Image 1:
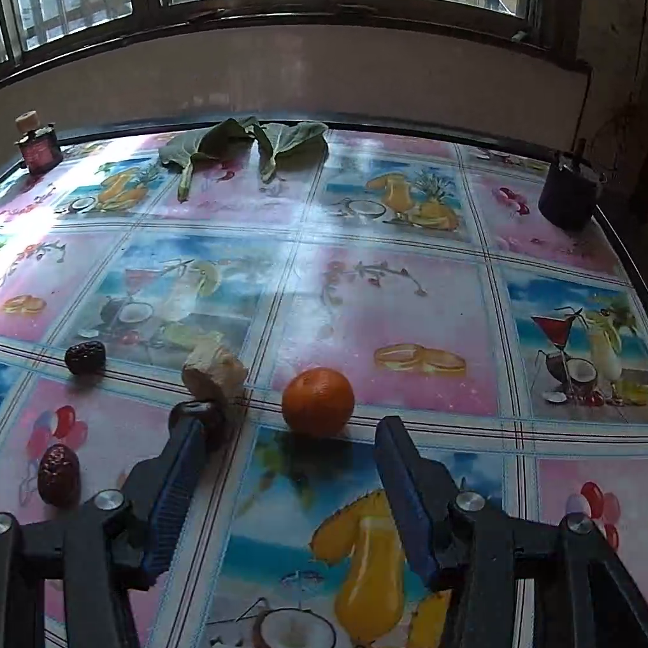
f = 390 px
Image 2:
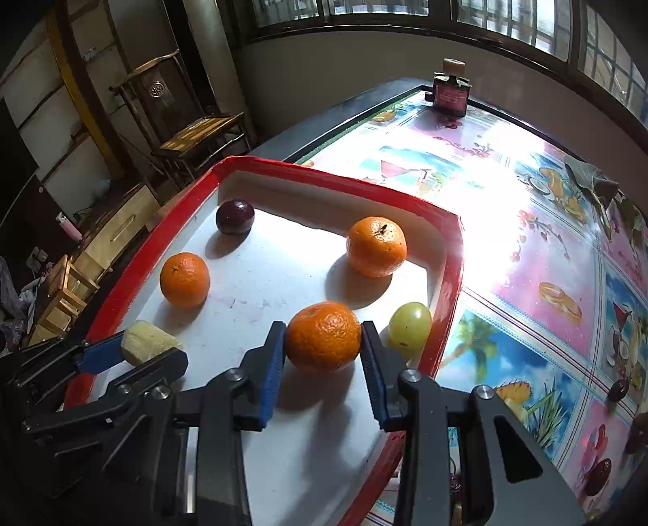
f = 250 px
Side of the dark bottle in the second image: right.
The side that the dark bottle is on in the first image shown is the left.
